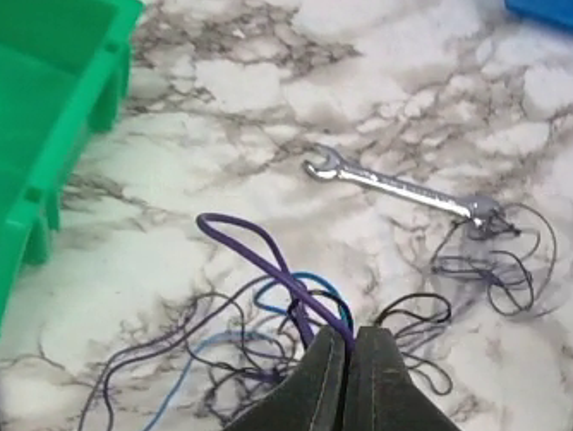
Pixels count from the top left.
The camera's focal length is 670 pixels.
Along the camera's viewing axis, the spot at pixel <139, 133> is 43 centimeters out.
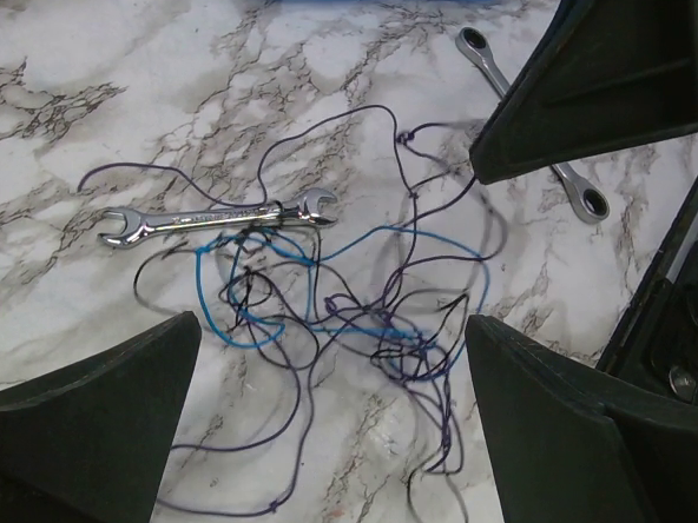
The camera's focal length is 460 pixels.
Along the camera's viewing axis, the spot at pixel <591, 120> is 18 centimeters out.
